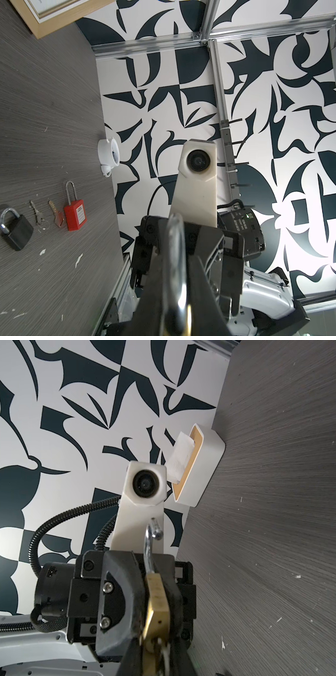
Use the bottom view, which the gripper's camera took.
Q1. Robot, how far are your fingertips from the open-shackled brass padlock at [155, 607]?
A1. 2.5 cm.

